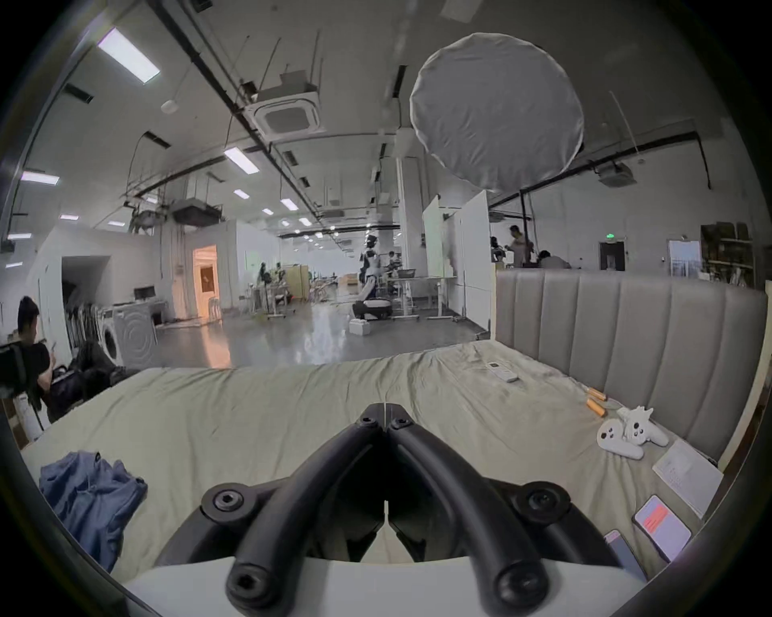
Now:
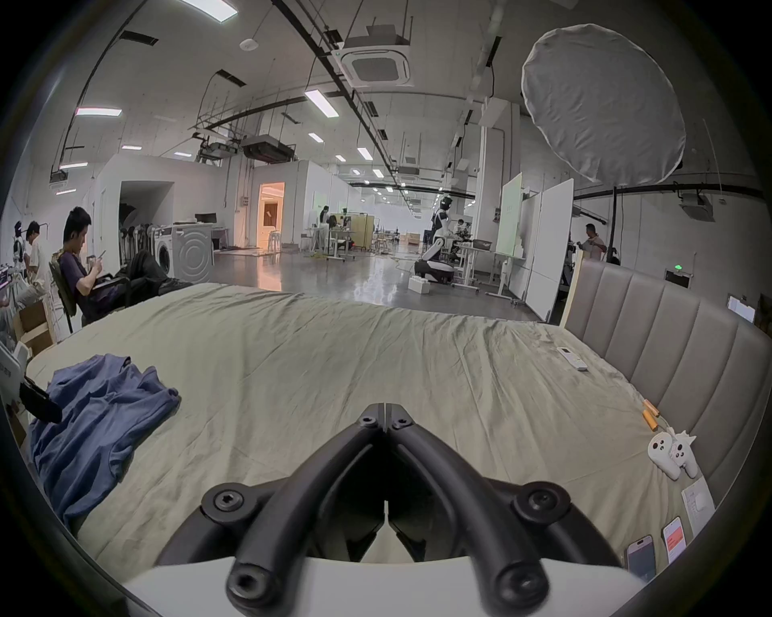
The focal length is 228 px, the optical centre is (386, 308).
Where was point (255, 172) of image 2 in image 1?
[186, 238]
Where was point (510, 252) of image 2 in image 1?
[440, 273]
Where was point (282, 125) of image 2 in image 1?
[208, 186]
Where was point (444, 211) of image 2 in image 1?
[371, 249]
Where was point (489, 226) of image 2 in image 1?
[417, 252]
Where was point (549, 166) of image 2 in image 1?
[466, 181]
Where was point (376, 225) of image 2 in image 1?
[312, 273]
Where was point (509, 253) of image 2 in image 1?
[440, 274]
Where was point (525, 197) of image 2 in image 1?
[445, 217]
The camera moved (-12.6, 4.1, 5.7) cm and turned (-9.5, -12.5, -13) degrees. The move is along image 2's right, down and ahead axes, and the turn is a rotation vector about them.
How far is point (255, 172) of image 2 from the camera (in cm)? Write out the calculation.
Match in image 1: (186, 238)
Lens distortion: too large to triangulate
Depth ≈ 599.5 cm
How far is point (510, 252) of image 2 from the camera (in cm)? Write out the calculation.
Match in image 1: (440, 273)
Lens distortion: too large to triangulate
Depth ≈ 326.6 cm
